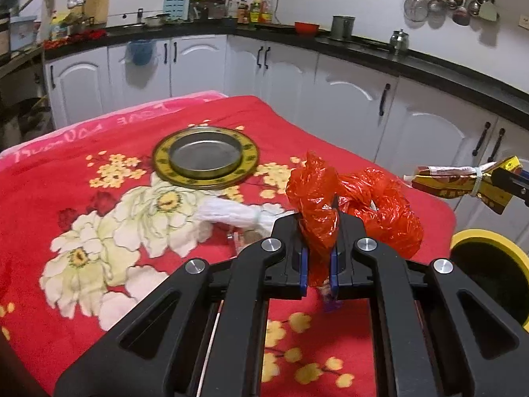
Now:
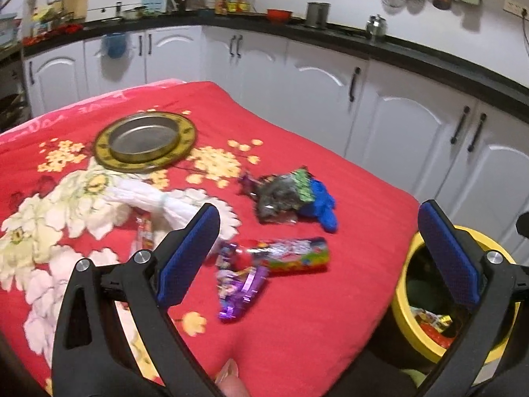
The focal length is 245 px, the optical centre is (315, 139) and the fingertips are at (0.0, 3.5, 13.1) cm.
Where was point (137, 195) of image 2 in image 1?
[230, 213]
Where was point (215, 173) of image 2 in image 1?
[285, 188]
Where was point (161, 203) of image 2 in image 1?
[256, 220]
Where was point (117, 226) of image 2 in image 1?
[201, 242]
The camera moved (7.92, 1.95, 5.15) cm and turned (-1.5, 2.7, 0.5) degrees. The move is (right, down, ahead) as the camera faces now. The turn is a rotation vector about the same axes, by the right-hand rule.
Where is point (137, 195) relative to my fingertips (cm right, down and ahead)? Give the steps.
In image 1: (230, 213)
Lens distortion: too large to triangulate
Depth: about 19.9 cm
Right of the camera: about -18.6 cm
Down from the camera: about 5.7 cm
From the fingertips = (right, down, depth) - fingertips = (-18.6, 5.7, 19.9) - (0.0, 3.5, 13.1) = (-18.6, 2.2, 6.8) cm
Would closing now pinch that exact spot? no
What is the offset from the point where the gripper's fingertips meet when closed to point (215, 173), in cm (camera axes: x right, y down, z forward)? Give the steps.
In image 1: (285, 188)
Lens distortion: too large to triangulate
Depth: about 32.5 cm
Right of the camera: about -14.3 cm
Down from the camera: about 4.7 cm
From the fingertips = (right, down, depth) - fingertips = (-14.3, 4.7, 32.5) - (0.0, 3.5, 13.1) = (-14.3, 1.2, 19.4) cm
Would closing now pinch that exact spot? no
